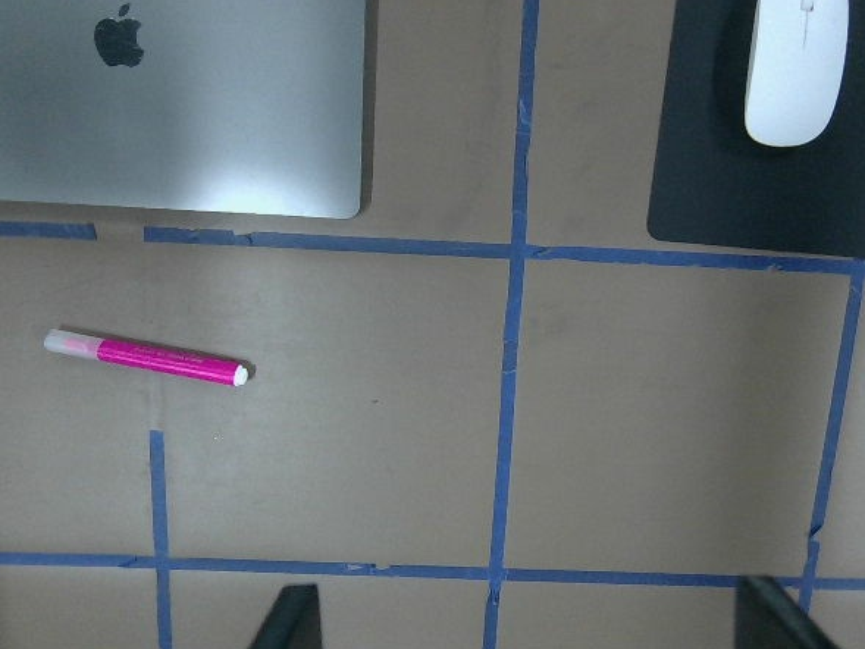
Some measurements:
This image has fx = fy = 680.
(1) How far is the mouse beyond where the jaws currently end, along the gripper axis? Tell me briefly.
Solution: About 27.9 cm along the axis.
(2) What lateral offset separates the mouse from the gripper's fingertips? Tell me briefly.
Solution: It's 18.8 cm right.
